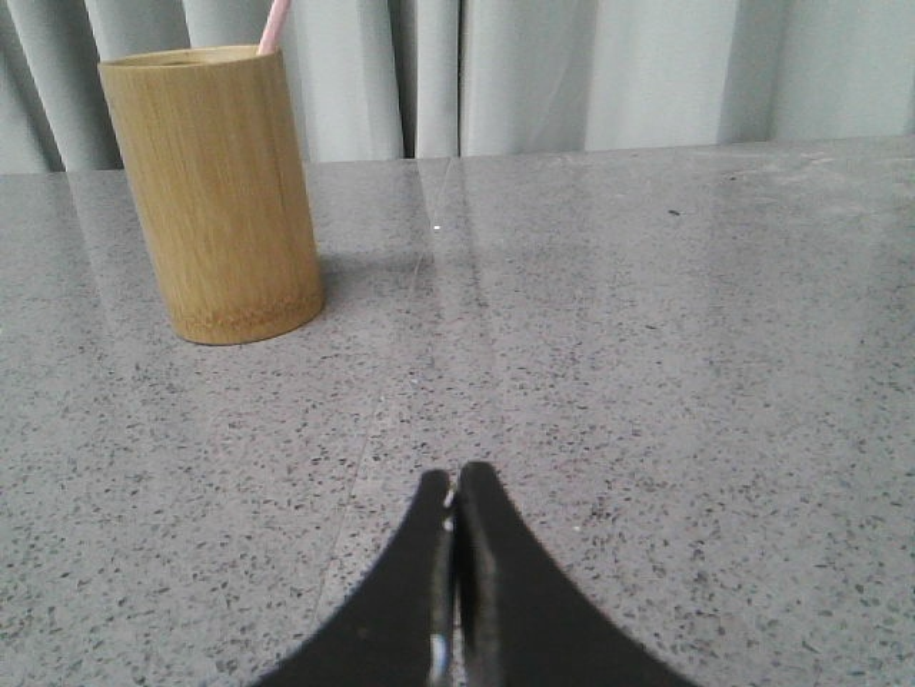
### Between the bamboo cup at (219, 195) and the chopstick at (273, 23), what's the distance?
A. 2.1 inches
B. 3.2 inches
B

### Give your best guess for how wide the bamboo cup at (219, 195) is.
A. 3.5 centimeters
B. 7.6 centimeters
B

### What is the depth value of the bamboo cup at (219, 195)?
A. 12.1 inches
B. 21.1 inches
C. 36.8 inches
A

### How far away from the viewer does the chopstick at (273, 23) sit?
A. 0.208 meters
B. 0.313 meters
B

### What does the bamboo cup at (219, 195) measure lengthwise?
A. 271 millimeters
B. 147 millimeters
B

